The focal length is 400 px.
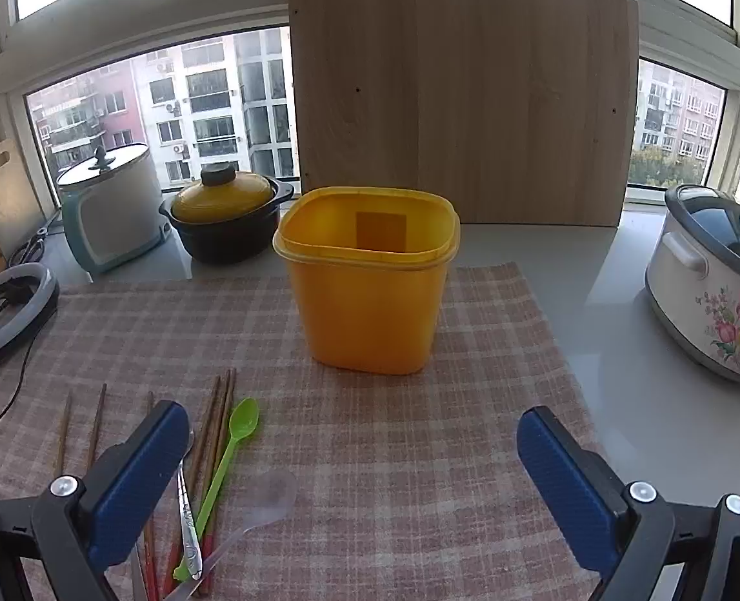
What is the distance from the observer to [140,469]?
7.6 cm

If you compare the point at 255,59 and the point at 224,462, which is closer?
the point at 224,462

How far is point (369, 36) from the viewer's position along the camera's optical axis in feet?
1.48

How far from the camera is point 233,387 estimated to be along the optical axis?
0.36 m

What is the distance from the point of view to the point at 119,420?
0.32m

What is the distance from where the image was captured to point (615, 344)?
1.285 feet

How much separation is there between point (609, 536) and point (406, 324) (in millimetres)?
266

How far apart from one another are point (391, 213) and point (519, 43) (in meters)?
0.35

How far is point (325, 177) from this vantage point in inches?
22.03

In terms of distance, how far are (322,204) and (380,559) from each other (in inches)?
12.16

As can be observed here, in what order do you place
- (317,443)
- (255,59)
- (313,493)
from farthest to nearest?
1. (255,59)
2. (317,443)
3. (313,493)

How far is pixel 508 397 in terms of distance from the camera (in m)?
0.35

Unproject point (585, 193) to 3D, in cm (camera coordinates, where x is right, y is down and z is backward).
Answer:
(36.2, -17.5, -57.7)

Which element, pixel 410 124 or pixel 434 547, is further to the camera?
pixel 410 124

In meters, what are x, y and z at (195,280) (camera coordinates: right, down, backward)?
(-0.233, -0.026, -0.495)

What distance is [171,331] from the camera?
41.8 cm

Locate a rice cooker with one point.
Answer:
(734, 285)

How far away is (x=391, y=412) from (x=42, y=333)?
1.551ft

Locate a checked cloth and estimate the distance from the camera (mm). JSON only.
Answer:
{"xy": [411, 453], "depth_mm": 307}
